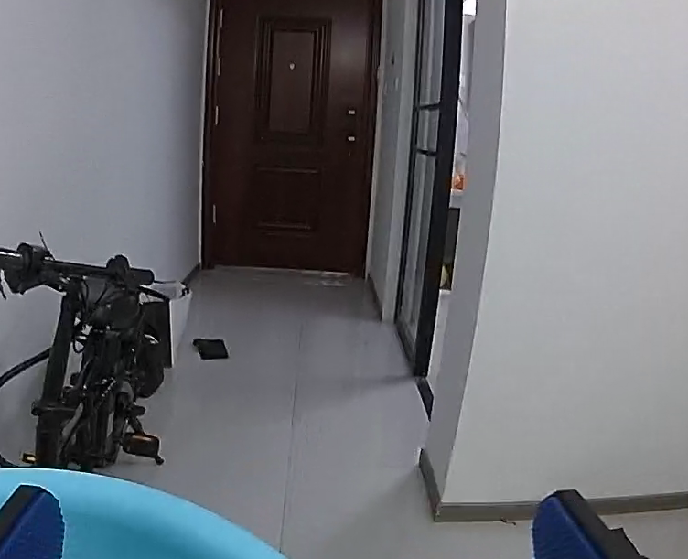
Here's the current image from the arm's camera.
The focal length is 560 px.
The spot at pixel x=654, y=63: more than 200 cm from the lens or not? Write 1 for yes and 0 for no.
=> 0
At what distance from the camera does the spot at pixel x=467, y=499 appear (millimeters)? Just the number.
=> 1562
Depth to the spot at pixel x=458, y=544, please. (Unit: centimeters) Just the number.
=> 144.5
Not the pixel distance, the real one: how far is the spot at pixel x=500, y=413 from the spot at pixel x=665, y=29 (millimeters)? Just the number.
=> 1151
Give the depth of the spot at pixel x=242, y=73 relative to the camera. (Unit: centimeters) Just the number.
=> 372.2
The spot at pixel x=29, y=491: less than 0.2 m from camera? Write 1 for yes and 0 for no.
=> 1
